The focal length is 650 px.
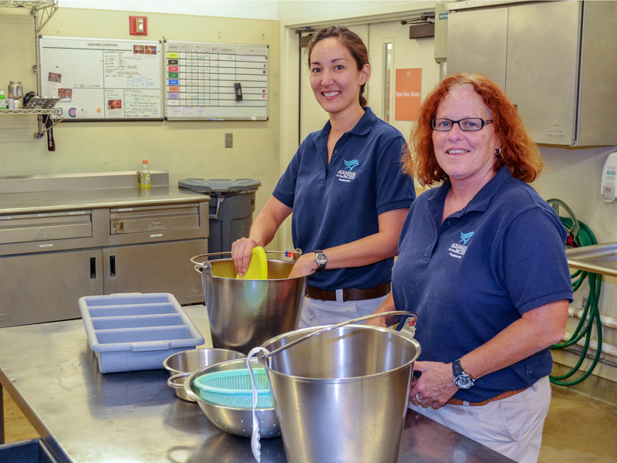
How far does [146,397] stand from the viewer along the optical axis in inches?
55.4

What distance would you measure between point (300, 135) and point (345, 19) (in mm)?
1103

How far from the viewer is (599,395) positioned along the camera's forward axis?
336cm

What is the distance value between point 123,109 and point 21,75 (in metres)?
0.72

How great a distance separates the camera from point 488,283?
4.40 feet

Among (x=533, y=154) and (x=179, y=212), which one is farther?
(x=179, y=212)

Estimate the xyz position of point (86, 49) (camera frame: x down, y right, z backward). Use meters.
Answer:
(-1.27, -1.55, -4.54)

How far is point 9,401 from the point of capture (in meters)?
3.18

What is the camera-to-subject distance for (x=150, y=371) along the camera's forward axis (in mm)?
1557

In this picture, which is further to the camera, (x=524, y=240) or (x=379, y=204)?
(x=379, y=204)

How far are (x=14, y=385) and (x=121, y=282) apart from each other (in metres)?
2.72

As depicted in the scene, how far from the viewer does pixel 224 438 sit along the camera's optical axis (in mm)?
1226

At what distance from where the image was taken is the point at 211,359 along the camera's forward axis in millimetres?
1463

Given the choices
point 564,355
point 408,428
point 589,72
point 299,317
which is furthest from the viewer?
point 564,355

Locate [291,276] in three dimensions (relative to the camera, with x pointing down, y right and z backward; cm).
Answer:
(12, -4, -165)

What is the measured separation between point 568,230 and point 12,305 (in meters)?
3.17

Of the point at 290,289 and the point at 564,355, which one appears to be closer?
the point at 290,289

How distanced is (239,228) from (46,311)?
139 cm

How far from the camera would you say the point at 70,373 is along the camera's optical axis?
1.56 metres

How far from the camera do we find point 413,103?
4.30 metres

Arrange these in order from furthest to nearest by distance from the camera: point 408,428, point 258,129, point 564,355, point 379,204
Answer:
point 258,129, point 564,355, point 379,204, point 408,428

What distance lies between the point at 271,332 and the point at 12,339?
2.73 ft

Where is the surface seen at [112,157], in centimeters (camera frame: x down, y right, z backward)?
(-54, -144, -475)
